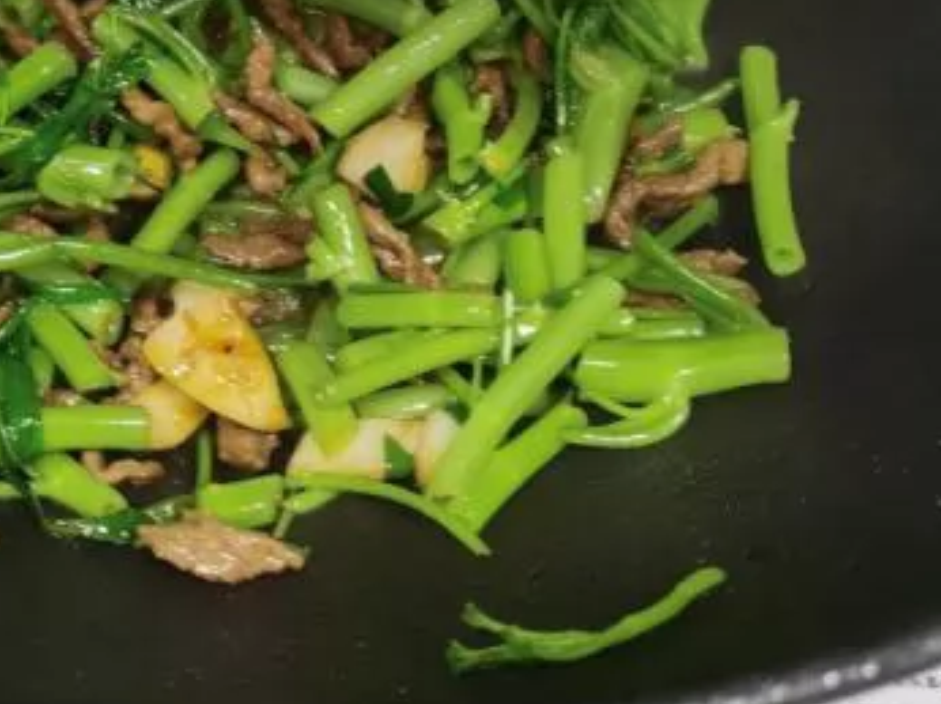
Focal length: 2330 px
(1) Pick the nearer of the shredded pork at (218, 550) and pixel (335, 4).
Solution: The shredded pork at (218, 550)
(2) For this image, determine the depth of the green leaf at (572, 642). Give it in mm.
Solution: 394 millimeters
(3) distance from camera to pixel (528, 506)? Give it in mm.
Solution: 446 millimeters
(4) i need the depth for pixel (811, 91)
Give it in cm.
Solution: 50.6 centimeters
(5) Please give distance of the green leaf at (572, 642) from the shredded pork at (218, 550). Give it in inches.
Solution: 2.8 inches
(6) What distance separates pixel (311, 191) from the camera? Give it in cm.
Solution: 46.8 centimeters
